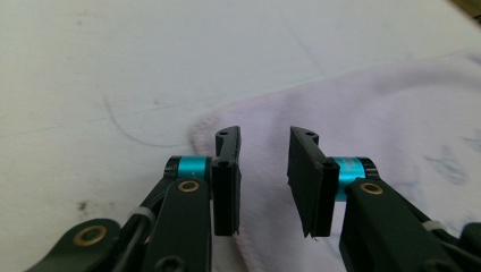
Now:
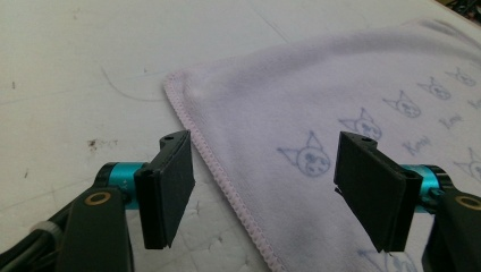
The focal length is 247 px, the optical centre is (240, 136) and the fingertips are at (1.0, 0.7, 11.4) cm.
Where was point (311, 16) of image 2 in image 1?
[350, 39]
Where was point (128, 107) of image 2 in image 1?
[132, 154]
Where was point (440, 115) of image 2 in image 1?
out of view
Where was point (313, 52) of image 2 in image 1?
[356, 92]
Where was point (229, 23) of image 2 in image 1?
[258, 42]
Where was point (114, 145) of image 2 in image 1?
[108, 210]
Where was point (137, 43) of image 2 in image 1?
[150, 63]
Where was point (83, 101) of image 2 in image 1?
[77, 143]
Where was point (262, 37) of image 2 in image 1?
[295, 65]
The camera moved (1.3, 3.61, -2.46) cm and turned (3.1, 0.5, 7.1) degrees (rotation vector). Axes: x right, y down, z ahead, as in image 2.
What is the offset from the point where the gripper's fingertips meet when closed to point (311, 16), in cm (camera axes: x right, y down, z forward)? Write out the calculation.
Same point in image 1: (350, 39)
Lens distortion: small
Corrected for the turn = (350, 39) rotated by (-3.1, -0.5, -7.1) degrees = (334, 42)
Shift in y = 42 - 16 = 26 px
Pixels from centre = 42 - 136 = -94 px
Depth = (focal length * move down - pixels from centre * move ahead) / shift = (247 * 3.61 - (-94) * (-2.46)) / 26 = (891.67 - 231.24) / 26 = 660.43 / 26 = 25.4 cm
Right of the camera = (x - centre x) * depth / focal length = (311 - 240) * 25.4 / 247 = 7.3 cm
Down from the camera = (y - centre y) * depth / focal length = (16 - 136) * 25.4 / 247 = -12.3 cm
Offset = (right, down, depth) - fingertips = (7.3, -12.3, 25.4) - (1.0, 0.7, 11.4) = (6.3, -13.0, 14.0) cm
Between the fingers? no
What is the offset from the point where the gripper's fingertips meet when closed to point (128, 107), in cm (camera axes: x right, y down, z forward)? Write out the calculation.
Same point in image 1: (132, 154)
Lens distortion: small
Corrected for the turn = (132, 154) rotated by (-3.1, -0.5, -7.1) degrees = (133, 181)
Shift in y = 181 - 107 = 74 px
Pixels from centre = 181 - 136 = 45 px
Depth = (focal length * move down - pixels from centre * move ahead) / shift = (247 * 3.61 - 45 * (-2.46)) / 74 = (891.67 - (-110.7)) / 74 = 1002.37 / 74 = 13.5 cm
Right of the camera = (x - centre x) * depth / focal length = (128 - 240) * 13.5 / 247 = -6.1 cm
Down from the camera = (y - centre y) * depth / focal length = (107 - 136) * 13.5 / 247 = -1.6 cm
Offset = (right, down, depth) - fingertips = (-6.1, -1.6, 13.5) - (1.0, 0.7, 11.4) = (-7.1, -2.3, 2.1) cm
Between the fingers? no
